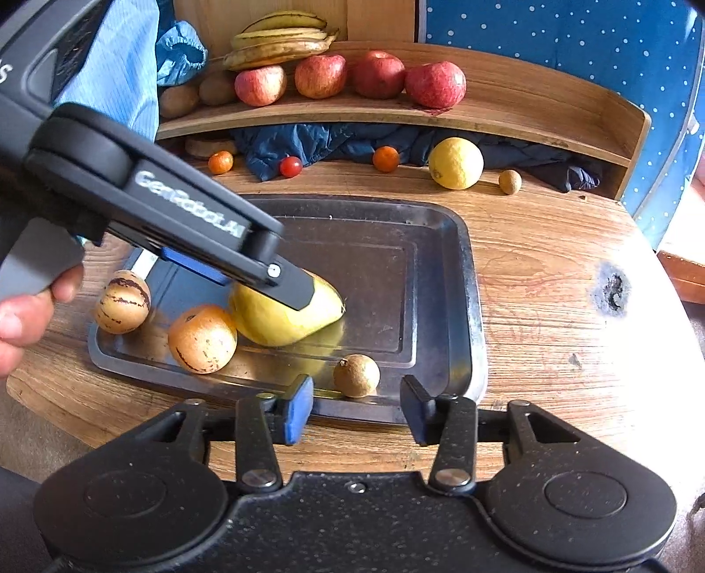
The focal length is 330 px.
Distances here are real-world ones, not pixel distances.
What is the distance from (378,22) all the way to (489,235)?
0.32 meters

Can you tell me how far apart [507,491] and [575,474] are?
1.7 centimetres

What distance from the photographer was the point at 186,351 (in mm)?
176

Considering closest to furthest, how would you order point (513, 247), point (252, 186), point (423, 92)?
point (513, 247) → point (423, 92) → point (252, 186)

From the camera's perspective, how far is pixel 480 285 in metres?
0.25

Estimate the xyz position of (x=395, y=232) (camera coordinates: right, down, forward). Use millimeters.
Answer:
(32, -64, 287)

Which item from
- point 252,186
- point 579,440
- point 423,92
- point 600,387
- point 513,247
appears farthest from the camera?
point 252,186

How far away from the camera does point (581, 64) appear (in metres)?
0.29

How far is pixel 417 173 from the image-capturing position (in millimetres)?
352

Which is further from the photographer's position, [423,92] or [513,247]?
[423,92]

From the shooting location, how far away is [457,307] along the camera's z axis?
229 mm

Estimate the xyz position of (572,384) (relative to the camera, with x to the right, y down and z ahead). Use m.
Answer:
(0.150, 0.056, 0.191)

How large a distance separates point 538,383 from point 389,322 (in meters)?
0.11

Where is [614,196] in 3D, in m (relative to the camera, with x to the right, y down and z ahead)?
(0.354, -0.149, 0.336)

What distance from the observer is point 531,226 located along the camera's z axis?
0.29 m

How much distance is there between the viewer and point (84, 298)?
0.25 metres

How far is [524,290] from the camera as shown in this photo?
0.24 meters

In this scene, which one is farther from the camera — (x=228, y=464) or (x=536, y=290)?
(x=536, y=290)

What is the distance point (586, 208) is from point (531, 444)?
0.38 meters

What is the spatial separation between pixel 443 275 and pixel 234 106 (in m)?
0.35

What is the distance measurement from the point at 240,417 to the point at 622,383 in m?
0.26

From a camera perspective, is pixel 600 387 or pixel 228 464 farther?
pixel 600 387

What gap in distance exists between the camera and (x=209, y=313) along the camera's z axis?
18.7cm
